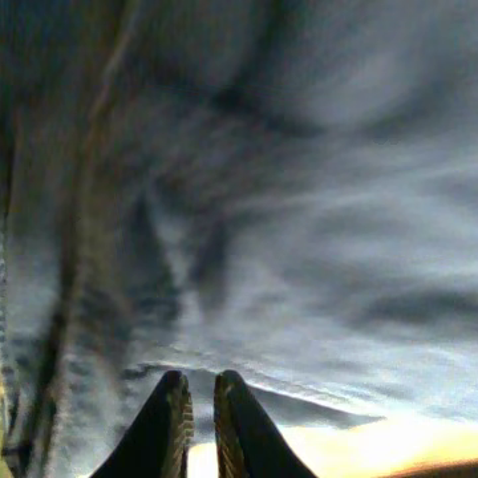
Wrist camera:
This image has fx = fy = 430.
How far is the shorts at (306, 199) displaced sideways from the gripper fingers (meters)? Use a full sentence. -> The lateral move that lines the hand up with the shorts at (306, 199) is 0.025 m right.
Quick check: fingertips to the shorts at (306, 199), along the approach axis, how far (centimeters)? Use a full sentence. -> The fingertips would come level with the shorts at (306, 199) after a forward move of 2.4 cm.
